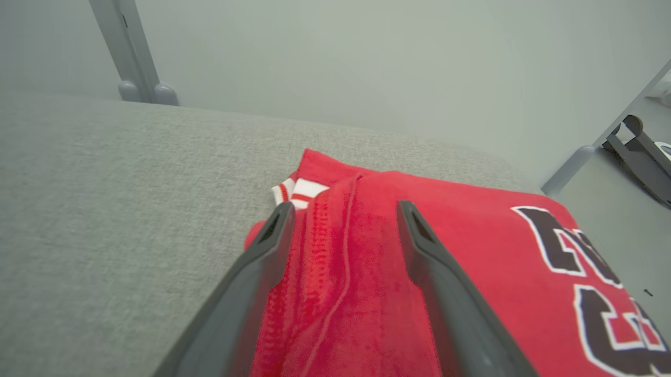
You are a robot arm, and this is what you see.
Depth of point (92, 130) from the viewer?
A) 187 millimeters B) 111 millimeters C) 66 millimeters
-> A)
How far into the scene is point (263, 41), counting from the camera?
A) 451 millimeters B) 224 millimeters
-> A)
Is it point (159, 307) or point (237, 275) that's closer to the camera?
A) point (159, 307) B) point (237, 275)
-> B)
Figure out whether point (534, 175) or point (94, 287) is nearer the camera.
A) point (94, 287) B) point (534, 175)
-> A)
